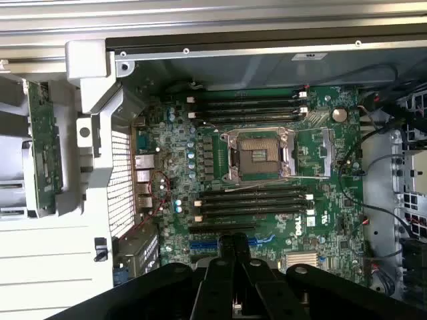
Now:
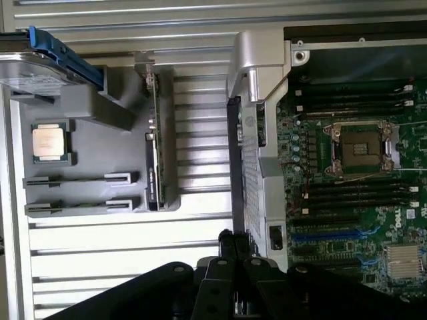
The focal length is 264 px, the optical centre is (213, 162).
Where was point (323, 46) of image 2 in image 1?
[149, 57]
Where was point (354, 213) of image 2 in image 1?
[253, 220]
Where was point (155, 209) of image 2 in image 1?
[35, 216]
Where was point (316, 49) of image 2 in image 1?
[141, 60]
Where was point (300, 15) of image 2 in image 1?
[202, 21]
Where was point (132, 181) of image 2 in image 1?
hidden
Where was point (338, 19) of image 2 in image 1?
[240, 24]
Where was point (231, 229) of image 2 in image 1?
hidden
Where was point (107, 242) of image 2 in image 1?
[11, 248]
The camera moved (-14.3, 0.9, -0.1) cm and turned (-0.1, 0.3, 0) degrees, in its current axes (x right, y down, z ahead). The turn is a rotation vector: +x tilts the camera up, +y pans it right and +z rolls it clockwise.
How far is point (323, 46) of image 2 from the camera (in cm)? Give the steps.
Match in image 1: (149, 57)
Lens distortion: small
With the camera's turn undone = (149, 57) rotated by (0.1, -0.3, 0) degrees = (147, 56)
Parallax in x = 147 - 323 = -176 px
Pixels from centre = 147 - 213 = -66 px
Depth = (focal length * move right - pixels from centre * move ahead) / parallax = (264 * (-14.3) - (-66) * (-0.1)) / (-176) = (-3775.2 - 6.6) / (-176) = -3781.8 / (-176) = 21.5 cm
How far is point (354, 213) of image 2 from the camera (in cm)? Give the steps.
Match in image 1: (253, 220)
Lens distortion: small
With the camera's turn undone = (253, 220) rotated by (0.1, -0.3, 0) degrees = (252, 219)
Parallax in x = 252 - 354 = -102 px
Pixels from centre = 252 - 213 = 39 px
Depth = (focal length * move right - pixels from centre * move ahead) / parallax = (264 * (-14.3) - 39 * (-0.1)) / (-102) = (-3775.2 - (-3.9)) / (-102) = -3771.3 / (-102) = 37.0 cm
